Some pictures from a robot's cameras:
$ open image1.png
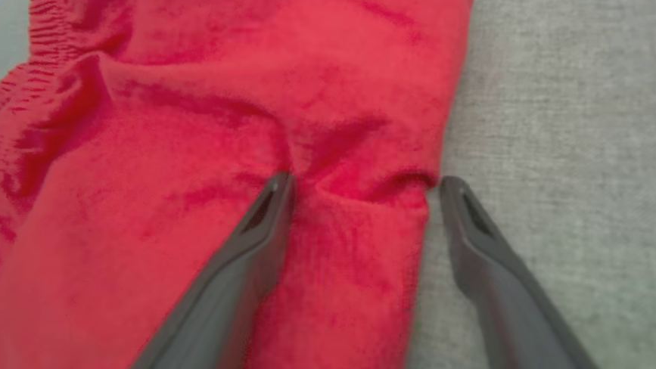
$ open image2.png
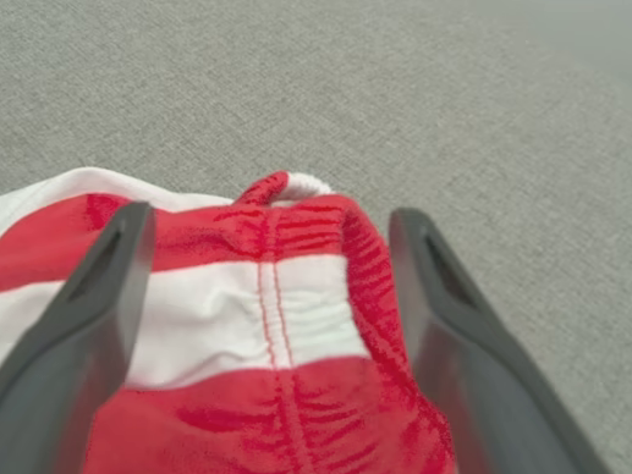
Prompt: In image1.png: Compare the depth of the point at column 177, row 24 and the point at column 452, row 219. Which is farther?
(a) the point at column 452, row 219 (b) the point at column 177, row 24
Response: b

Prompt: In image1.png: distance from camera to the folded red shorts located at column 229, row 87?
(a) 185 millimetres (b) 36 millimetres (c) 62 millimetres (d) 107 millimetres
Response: d

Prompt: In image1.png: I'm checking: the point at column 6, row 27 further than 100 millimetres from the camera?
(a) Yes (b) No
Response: a

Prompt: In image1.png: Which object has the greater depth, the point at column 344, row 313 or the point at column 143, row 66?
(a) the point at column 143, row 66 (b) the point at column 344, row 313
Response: a

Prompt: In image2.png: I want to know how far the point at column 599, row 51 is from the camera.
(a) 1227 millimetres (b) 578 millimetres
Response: b

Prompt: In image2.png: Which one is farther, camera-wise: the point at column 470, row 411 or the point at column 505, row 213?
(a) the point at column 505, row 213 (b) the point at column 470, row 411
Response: a

